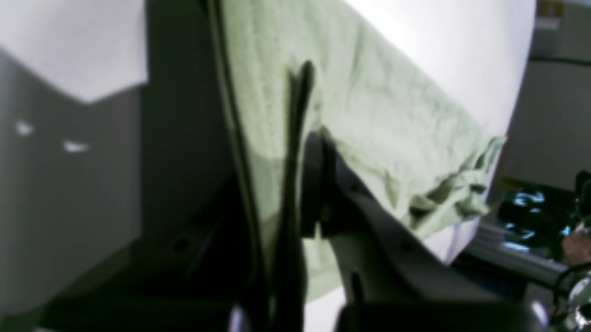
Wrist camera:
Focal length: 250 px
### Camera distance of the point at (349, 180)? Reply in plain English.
It's 9.1 cm away.

